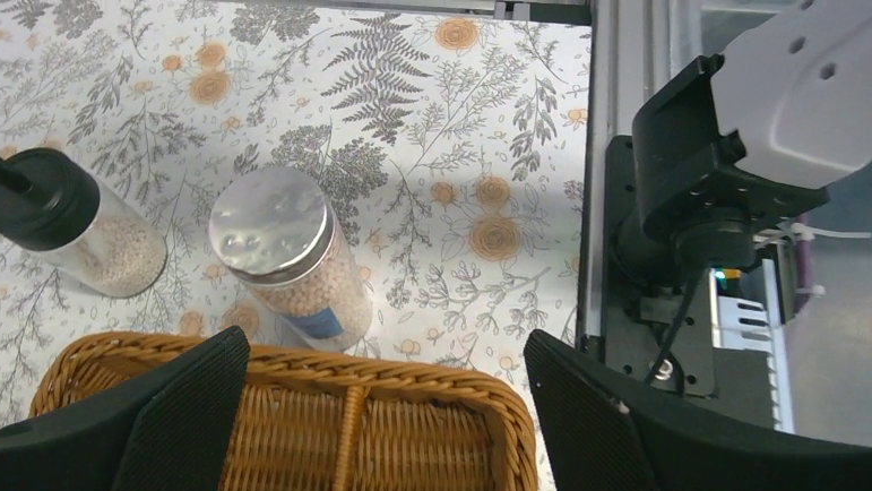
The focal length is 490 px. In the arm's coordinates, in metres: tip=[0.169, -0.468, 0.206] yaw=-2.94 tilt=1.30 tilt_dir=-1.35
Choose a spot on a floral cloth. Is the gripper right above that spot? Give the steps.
Floral cloth: pixel (183, 91)
Going straight down, the gripper lands at: (411, 424)
Error right in the picture ≈ -0.212 m
Error up in the picture ≈ 0.306 m
Picture right, in the arm's axes = (cos(yaw), sin(yaw)) = (cos(-2.94), sin(-2.94)) = (-0.980, -0.200)
Picture up, in the arm's axes = (-sin(yaw), cos(yaw)) = (0.200, -0.980)
Move = error right × picture right + error up × picture up = -0.212 × (-0.980, -0.200) + 0.306 × (0.200, -0.980) = (0.269, -0.257) m
Target = tip + move = (0.169, -0.468) + (0.269, -0.257) = (0.438, -0.725) m
Distance to move = √(0.269² + (-0.257)²) = 0.372 m
Lined up (within 0.02 m)? 0.372 ≥ 0.02, so no
